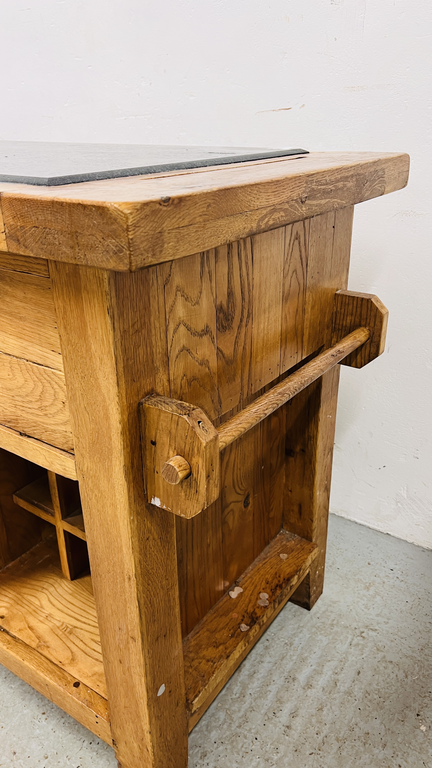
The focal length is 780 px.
**Question:** what is distance of the wooden rail bracket at (202, 442) to the camera
[1] 225.6 centimeters
[2] 114.4 centimeters
[3] 445.0 centimeters
[4] 58.0 centimeters
**Answer:** [2] 114.4 centimeters

